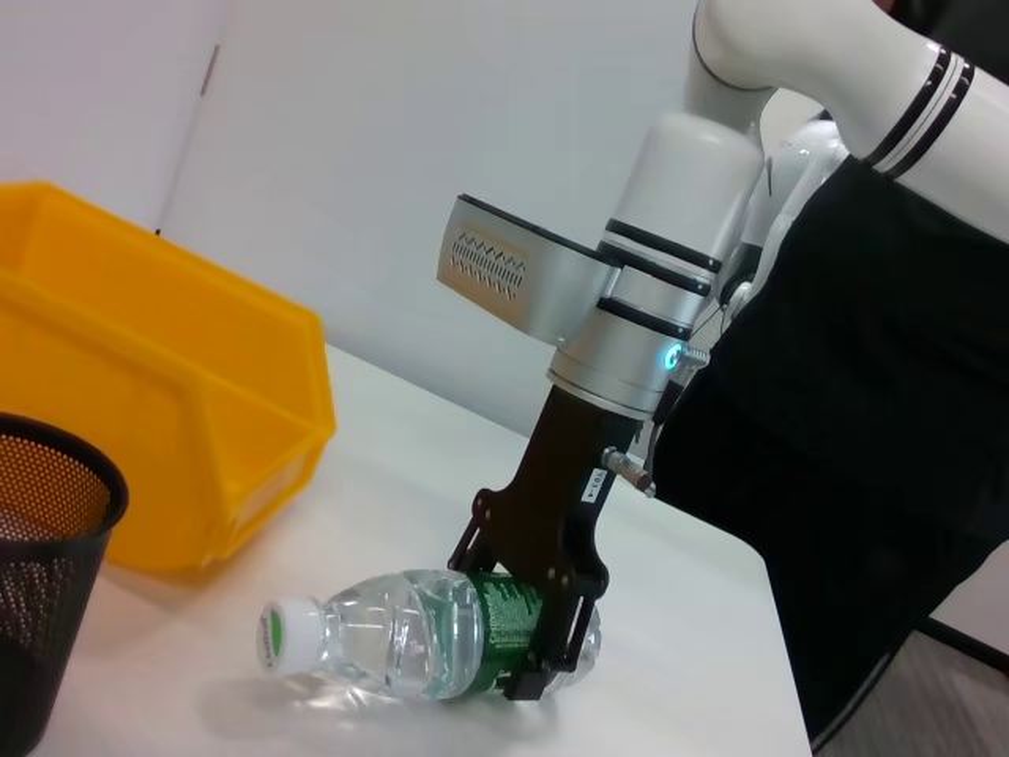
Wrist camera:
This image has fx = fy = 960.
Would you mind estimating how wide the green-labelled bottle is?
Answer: The green-labelled bottle: about 0.056 m.
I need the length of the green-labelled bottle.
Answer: About 0.130 m, I think.
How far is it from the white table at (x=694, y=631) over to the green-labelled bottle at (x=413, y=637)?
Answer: It's about 0.273 m.
